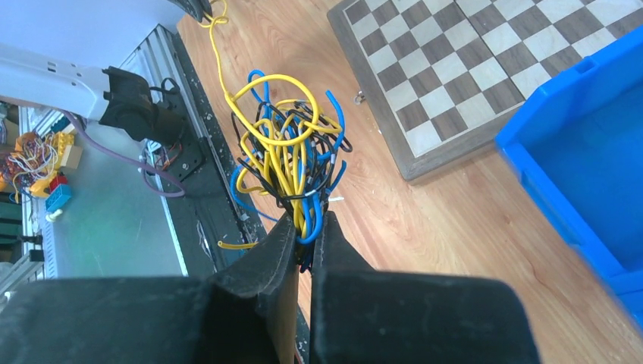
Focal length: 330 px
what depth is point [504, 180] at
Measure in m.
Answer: Somewhere near 0.341 meters.
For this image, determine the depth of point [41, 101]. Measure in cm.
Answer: Approximately 42.7 centimeters.
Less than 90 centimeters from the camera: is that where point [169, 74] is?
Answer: yes
